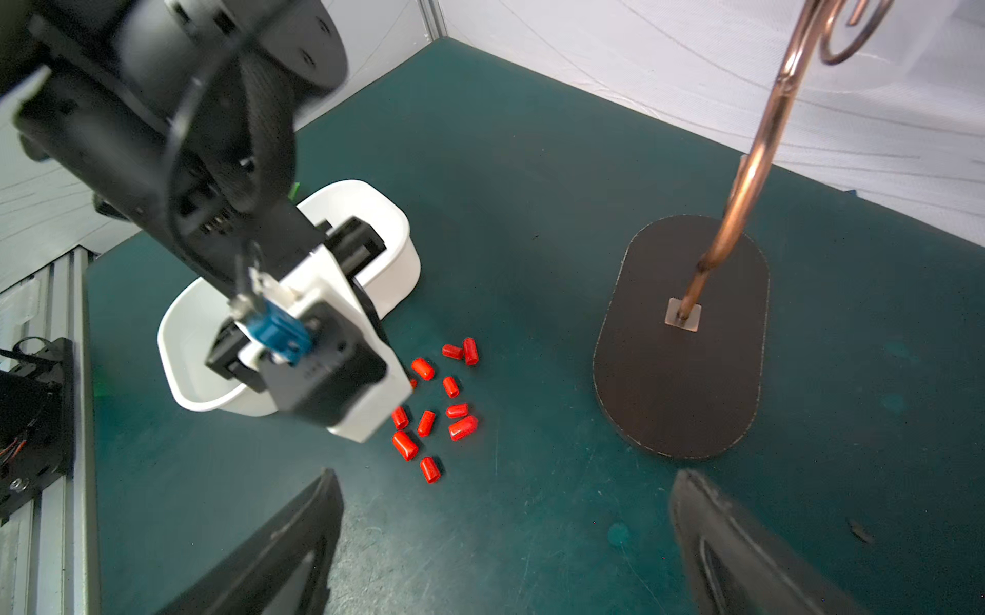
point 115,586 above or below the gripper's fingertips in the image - Below.
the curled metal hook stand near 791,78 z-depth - 16 centimetres.
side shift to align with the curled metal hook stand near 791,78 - Right: 13 centimetres.
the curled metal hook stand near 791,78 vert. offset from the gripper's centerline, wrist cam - Up: 10 centimetres.
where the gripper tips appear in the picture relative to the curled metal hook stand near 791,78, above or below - Below.
